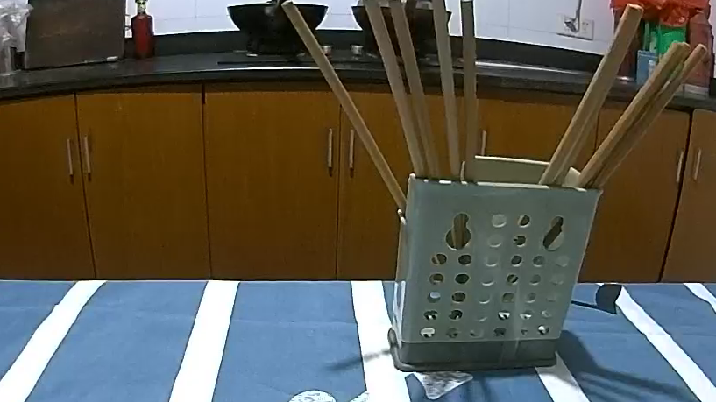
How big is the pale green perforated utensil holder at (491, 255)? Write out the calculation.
Physical size ~ 16.0 cm
Edges: (484, 369), (505, 159)
Size in pixels = sqrt((505 - 484)**2 + (369 - 159)**2) = 211 px
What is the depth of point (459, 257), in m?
0.360
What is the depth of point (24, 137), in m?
1.459
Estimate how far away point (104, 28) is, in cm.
181.9
